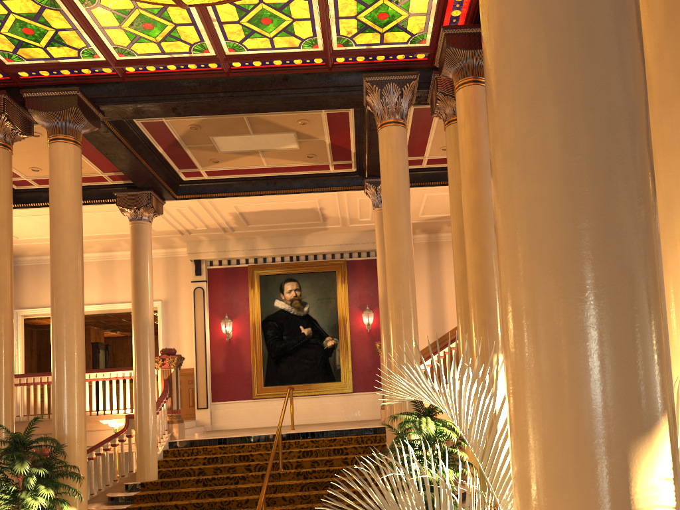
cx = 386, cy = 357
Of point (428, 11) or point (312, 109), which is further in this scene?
point (312, 109)

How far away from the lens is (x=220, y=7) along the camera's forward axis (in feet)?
19.5

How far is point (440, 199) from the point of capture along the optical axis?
1266 centimetres

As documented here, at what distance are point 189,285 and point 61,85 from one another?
27.1 feet

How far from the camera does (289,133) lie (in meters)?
8.84

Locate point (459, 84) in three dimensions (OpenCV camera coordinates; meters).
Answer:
(0.75, -2.94, 6.21)

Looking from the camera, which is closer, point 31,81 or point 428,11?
point 428,11

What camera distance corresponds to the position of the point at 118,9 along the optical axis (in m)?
5.86

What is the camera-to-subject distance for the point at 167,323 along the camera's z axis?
49.2ft

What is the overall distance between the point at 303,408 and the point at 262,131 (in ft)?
25.0

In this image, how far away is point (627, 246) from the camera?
3.75ft

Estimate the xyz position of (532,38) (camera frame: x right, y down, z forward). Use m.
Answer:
(0.30, -0.66, 1.20)

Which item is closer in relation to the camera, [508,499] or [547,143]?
[547,143]

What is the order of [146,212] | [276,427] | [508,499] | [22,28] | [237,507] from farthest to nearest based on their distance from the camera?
[276,427], [146,212], [237,507], [22,28], [508,499]

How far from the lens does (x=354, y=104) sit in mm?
7508

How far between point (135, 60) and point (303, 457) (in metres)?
6.51

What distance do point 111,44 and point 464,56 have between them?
3.91 metres

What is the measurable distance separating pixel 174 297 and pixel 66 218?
8488mm

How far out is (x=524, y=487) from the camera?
3.99 feet

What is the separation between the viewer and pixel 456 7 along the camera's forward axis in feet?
20.3

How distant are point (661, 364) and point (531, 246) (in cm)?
35

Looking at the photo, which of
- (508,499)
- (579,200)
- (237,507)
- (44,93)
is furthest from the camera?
(237,507)

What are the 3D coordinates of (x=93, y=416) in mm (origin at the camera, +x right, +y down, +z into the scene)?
(-5526, 1106, 10974)
